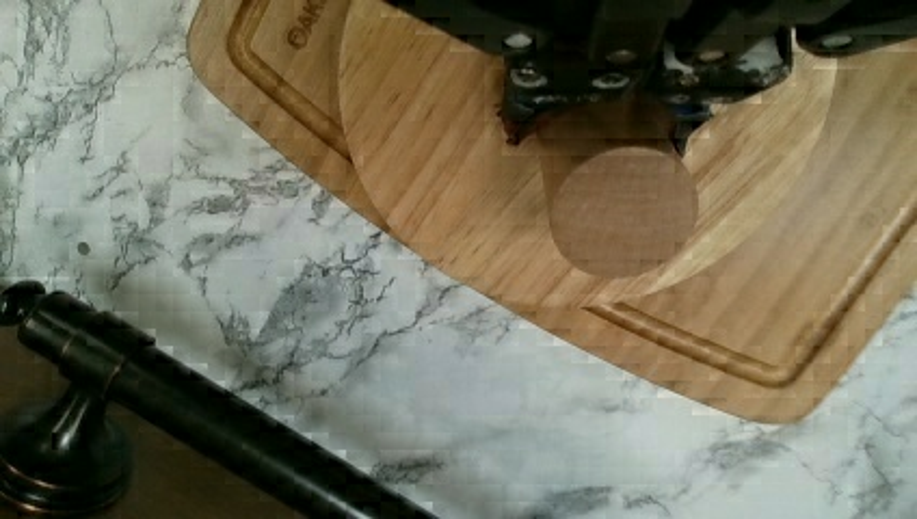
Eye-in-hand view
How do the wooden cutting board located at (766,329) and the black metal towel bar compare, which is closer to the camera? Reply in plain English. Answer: The black metal towel bar is closer to the camera.
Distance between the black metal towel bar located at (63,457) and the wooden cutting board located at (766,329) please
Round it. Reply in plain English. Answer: I get 27cm.
